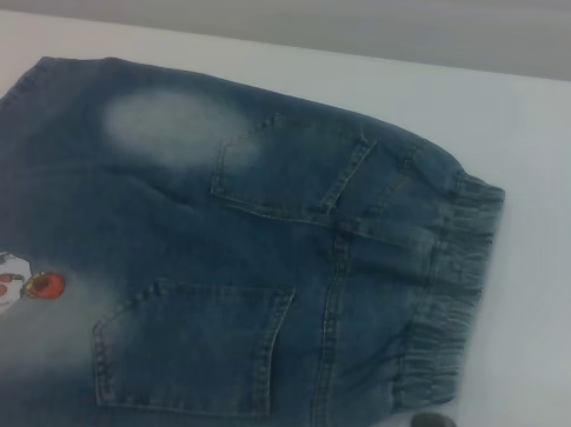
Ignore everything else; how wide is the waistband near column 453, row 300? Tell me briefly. 4.1 cm wide.
